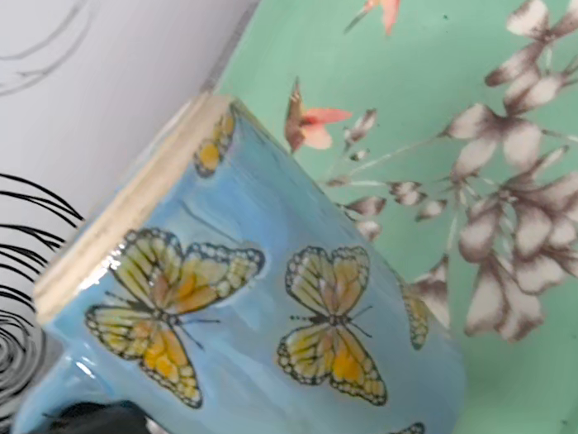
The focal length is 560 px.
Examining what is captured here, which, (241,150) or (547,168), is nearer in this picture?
(241,150)

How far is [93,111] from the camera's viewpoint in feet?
1.626

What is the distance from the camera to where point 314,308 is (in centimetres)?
14.1

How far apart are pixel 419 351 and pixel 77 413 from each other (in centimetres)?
9.9

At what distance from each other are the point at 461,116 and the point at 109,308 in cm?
19.8

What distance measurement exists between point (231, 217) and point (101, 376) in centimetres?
5.4

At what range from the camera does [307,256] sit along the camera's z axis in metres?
0.141

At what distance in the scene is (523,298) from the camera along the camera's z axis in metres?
0.212

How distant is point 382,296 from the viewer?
0.154 m

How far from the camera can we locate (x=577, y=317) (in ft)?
0.645

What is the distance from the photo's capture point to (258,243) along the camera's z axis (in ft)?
0.445

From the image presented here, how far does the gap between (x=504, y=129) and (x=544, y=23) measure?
2.00 inches

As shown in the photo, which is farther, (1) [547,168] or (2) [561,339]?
(1) [547,168]

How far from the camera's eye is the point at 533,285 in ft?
0.694

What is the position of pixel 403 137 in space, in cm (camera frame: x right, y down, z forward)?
(5.7, -3.5, 28.9)

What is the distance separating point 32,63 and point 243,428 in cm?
41.3

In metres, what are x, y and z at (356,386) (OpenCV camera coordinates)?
(0.018, 0.043, 0.145)

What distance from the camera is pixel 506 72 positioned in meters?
0.266

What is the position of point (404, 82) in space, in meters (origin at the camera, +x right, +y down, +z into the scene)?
(0.060, -0.065, 0.308)

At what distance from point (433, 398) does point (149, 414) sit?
81 millimetres

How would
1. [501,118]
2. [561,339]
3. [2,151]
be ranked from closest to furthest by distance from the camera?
[561,339] < [501,118] < [2,151]

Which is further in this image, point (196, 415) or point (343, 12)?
point (343, 12)

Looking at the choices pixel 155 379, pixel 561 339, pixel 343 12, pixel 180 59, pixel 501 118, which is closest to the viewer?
pixel 155 379
